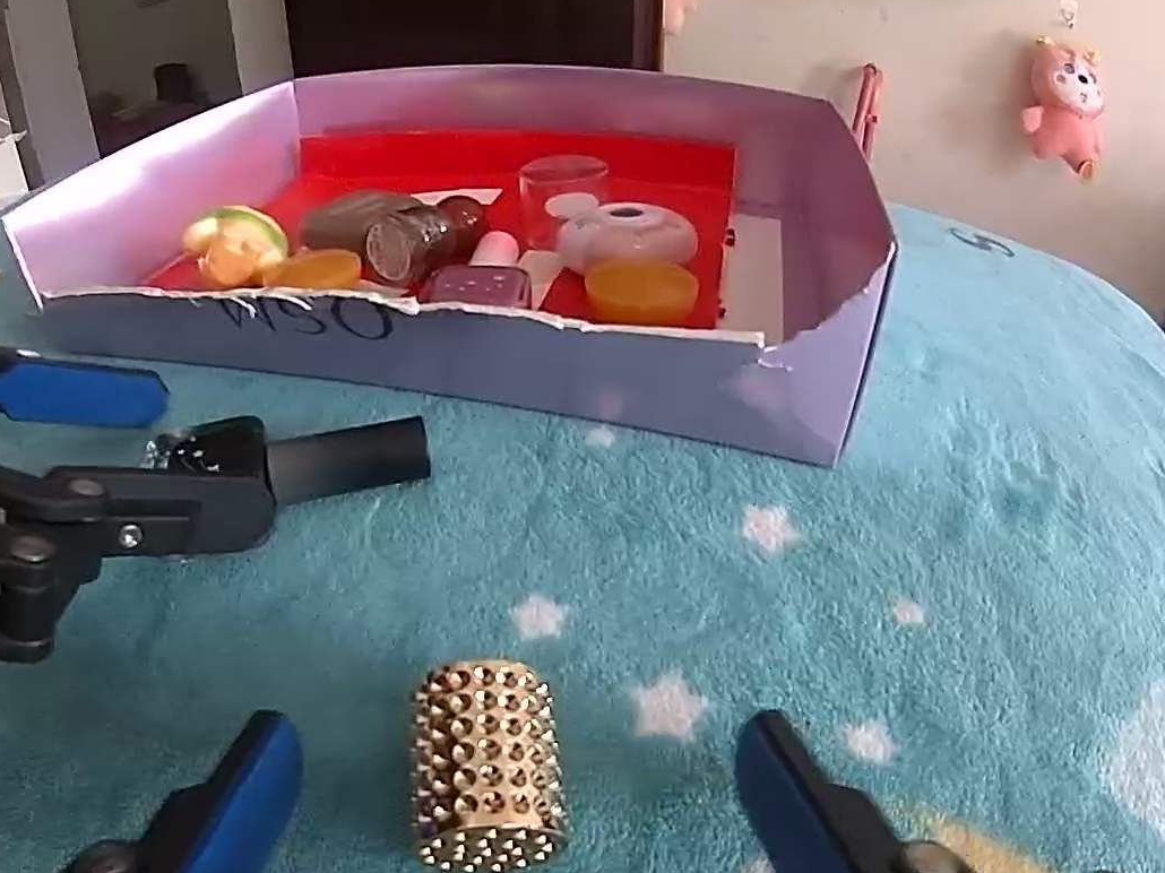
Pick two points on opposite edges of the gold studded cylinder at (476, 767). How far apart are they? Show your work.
Physical size ~ 2.4 cm
Endpoints: (412, 774), (557, 759)
Size in the image = sqrt((557 - 412)**2 + (774 - 759)**2) = 146 px
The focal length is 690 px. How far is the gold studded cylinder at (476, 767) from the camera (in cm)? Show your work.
Depth = focal length * physical size / size in the image = 690 * 2.4 / 146 = 11.3 cm
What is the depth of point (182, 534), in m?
0.135
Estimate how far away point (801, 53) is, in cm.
91.1
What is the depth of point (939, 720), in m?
0.124
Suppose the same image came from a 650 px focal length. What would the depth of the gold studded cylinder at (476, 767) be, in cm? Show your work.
Depth = focal length * physical size / size in the image = 650 * 2.4 / 146 = 10.7 cm
